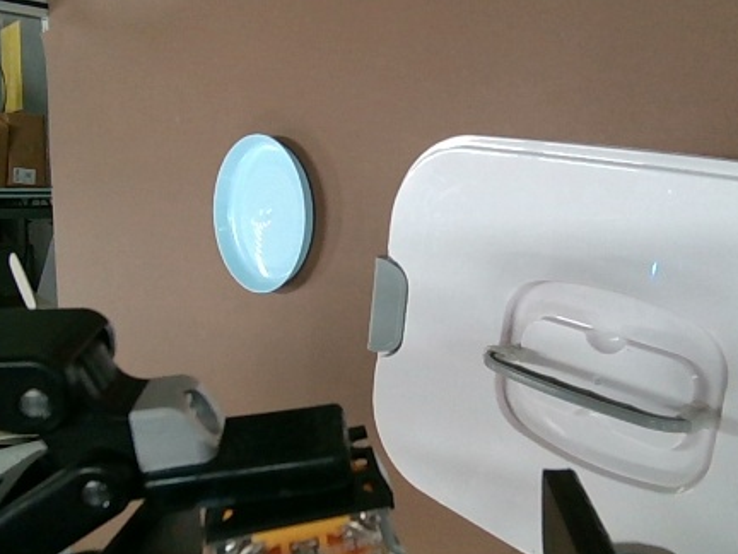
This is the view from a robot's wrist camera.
Note to self: check how much farther pixel x=62, y=276 is from the camera than pixel x=262, y=158. In cm, please. Number only.

50.3

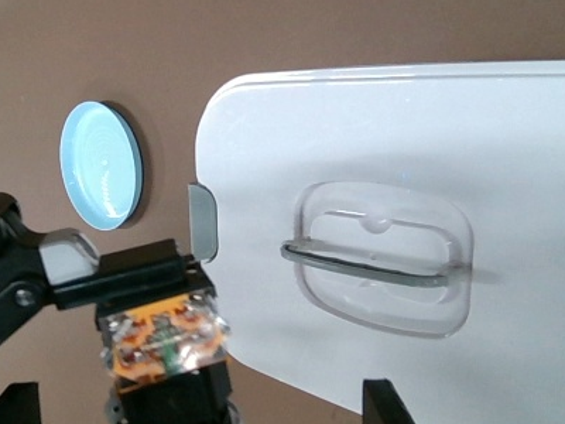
Note to self: check how much farther pixel x=151, y=89 is from the camera than pixel x=149, y=342. In cm, please. Number only.

48.0

